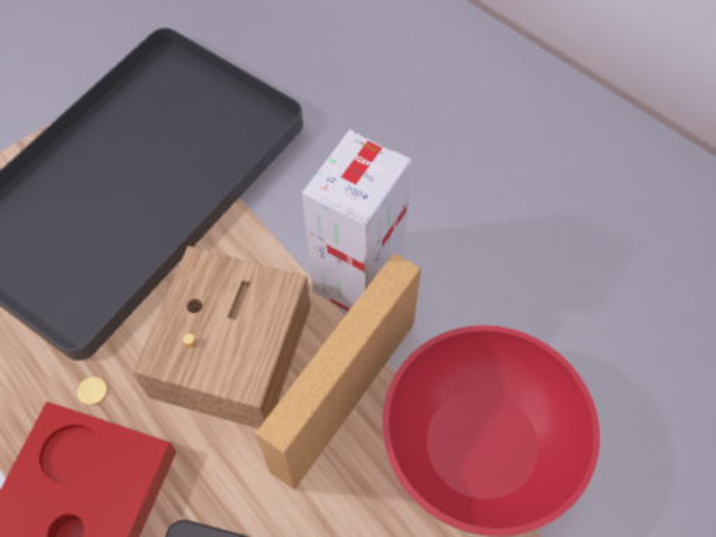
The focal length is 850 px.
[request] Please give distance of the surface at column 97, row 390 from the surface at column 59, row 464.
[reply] 5 cm
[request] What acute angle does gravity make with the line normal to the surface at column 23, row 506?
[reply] 0 degrees
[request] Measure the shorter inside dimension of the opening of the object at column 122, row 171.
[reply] 14 cm
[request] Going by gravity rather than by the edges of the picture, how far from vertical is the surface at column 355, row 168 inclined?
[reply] 90 degrees
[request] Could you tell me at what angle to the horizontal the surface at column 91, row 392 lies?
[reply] 0 degrees
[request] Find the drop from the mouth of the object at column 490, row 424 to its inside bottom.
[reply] 4 cm
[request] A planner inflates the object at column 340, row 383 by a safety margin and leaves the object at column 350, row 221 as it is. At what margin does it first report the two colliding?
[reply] 1 cm
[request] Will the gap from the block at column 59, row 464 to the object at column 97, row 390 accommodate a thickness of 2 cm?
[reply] No
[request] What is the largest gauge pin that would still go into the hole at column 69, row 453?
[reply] 4 cm
